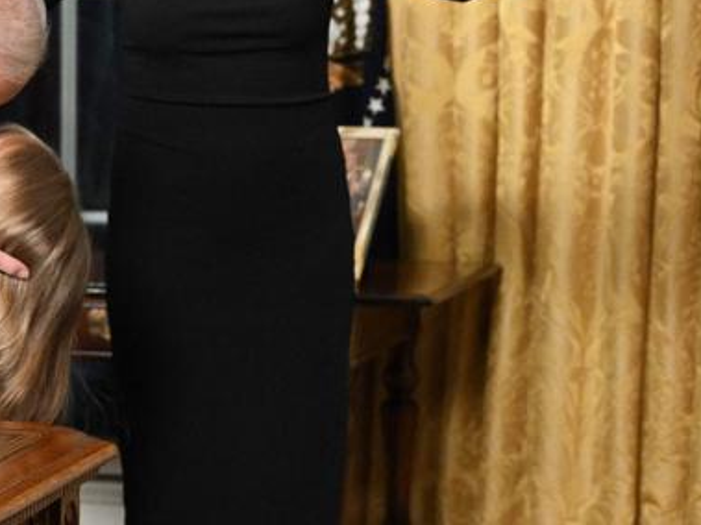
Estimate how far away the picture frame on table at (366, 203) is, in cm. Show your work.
Edge pixels: (359, 126), (359, 282)
Real span ≈ 35.3 cm
Apparent span = 282 − 126 = 156 px
Focal length ≈ 1780 px
Depth = focal length × real span ÷ apparent span = 1780 × 35.3 ÷ 156 = 402.8 cm
